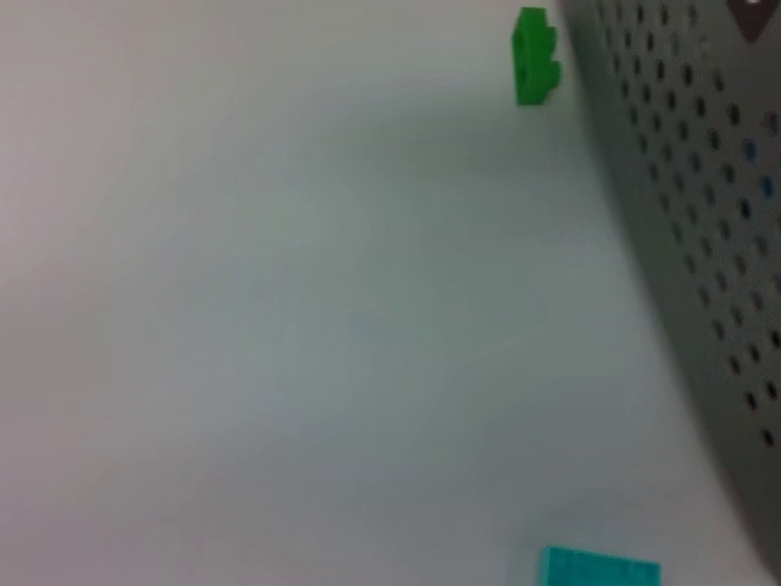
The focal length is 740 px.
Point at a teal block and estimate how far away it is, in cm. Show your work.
Location: (565, 567)
Edges: (541, 566), (659, 566)
Size in pixels = 659 − 541 = 118 px
Physical size ≈ 3.2 cm
Depth = focal length × physical size ÷ size in pixels = 740 × 3.2 ÷ 118 = 20.1 cm
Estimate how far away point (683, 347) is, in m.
0.223
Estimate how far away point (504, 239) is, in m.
0.252
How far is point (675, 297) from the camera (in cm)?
22.0
